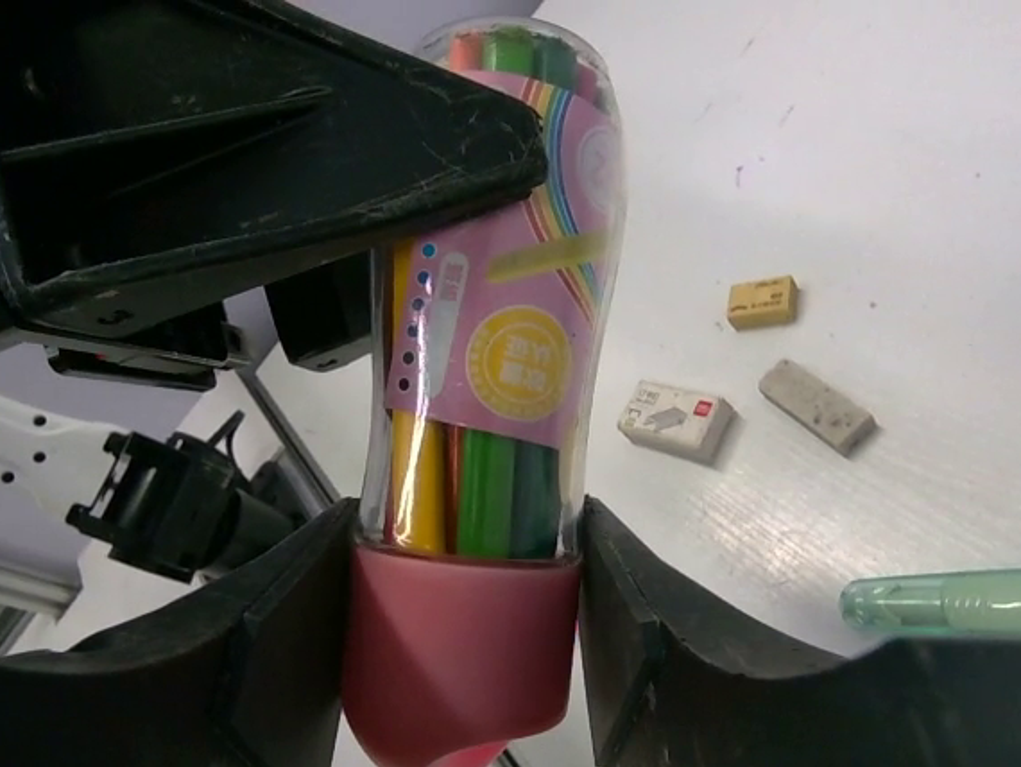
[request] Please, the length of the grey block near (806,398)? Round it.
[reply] Approx. 0.05m.
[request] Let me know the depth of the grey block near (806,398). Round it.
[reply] Approx. 0.33m.
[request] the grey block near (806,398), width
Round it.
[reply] Approx. 0.02m.
